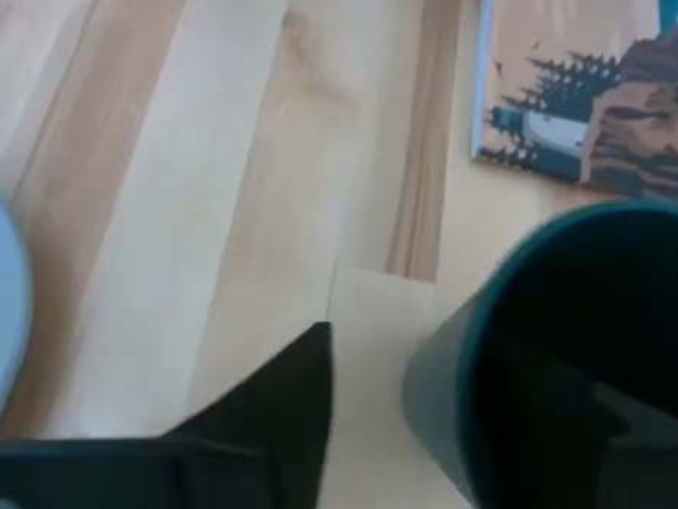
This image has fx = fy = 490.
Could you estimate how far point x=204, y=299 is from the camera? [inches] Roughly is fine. Roughly 7 inches.
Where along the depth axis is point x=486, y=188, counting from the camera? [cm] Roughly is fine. It's about 23 centimeters away.
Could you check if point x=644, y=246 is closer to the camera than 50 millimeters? no
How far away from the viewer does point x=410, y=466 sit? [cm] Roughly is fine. It's about 18 centimeters away.
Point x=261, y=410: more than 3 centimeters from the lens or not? yes
